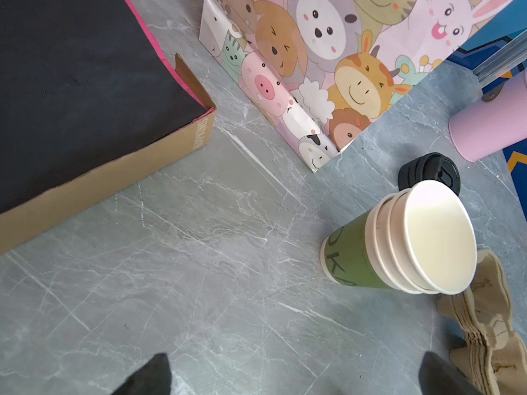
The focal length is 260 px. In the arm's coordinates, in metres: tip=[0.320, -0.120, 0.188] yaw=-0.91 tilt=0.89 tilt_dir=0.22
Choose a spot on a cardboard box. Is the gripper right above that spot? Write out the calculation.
Cardboard box: pixel (0, 228)
Where the gripper would land: (212, 333)
Error right in the image ~ -0.144 m
Error up in the image ~ 0.067 m
Image right, in the arm's axes = (cos(yaw), sin(yaw)) = (cos(-0.91), sin(-0.91)) = (0.614, -0.790)
Image up, in the arm's axes = (-sin(yaw), cos(yaw)) = (0.790, 0.614)
Move = error right * image right + error up * image up = -0.144 * (0.614, -0.790) + 0.067 * (0.790, 0.614) = (-0.035, 0.155) m
Target = tip + move = (0.320, -0.120) + (-0.035, 0.155) = (0.285, 0.035) m
Distance to move = sqrt((-0.035)**2 + 0.155**2) = 0.159 m
Lined up (within 0.02 m)? 0.159 >= 0.02, so no
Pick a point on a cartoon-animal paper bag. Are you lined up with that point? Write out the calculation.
Cartoon-animal paper bag: pixel (324, 60)
Where the gripper would land: (212, 333)
Error right in the image ~ 0.056 m
Error up in the image ~ 0.222 m
Image right, in the arm's axes = (cos(yaw), sin(yaw)) = (cos(-0.91), sin(-0.91)) = (0.614, -0.790)
Image up, in the arm's axes = (-sin(yaw), cos(yaw)) = (0.790, 0.614)
Move = error right * image right + error up * image up = 0.056 * (0.614, -0.790) + 0.222 * (0.790, 0.614) = (0.210, 0.092) m
Target = tip + move = (0.320, -0.120) + (0.210, 0.092) = (0.530, -0.028) m
Distance to move = sqrt(0.210**2 + 0.092**2) = 0.229 m
Lined up (within 0.02 m)? 0.229 >= 0.02, so no
